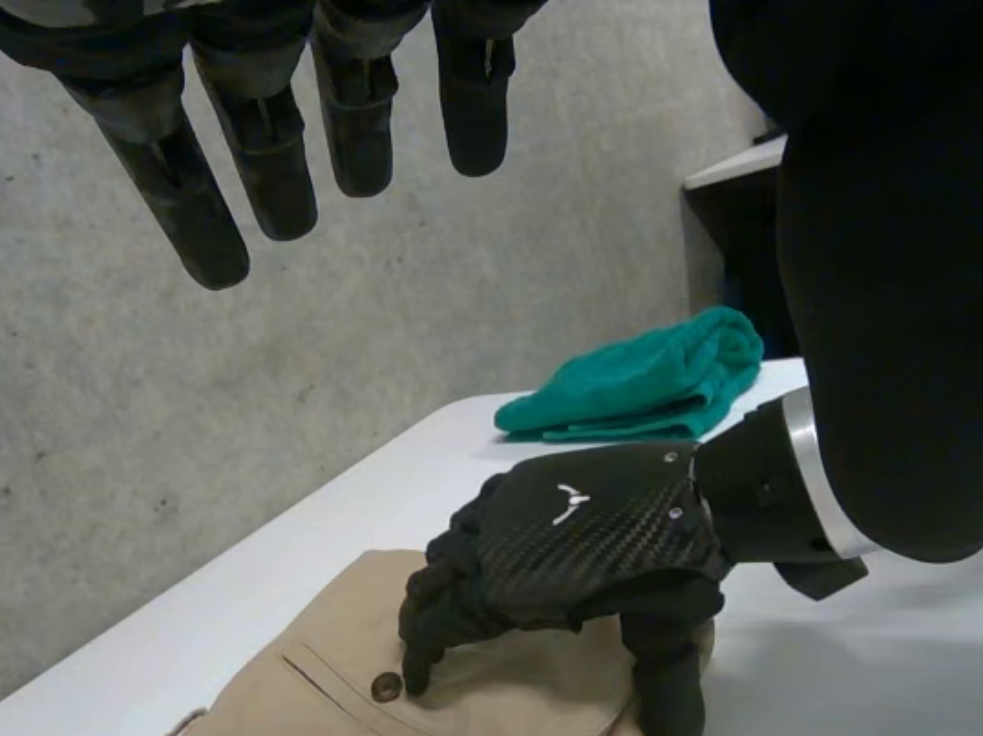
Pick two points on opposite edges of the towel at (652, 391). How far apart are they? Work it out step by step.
Physical span ≈ 25.3 cm
Edge pixels: (525, 436), (763, 353)
Span in pixels = √((763 - 525)² + (436 - 353)²) = 252 px
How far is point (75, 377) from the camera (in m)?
0.643
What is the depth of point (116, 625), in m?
0.656
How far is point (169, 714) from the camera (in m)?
0.476
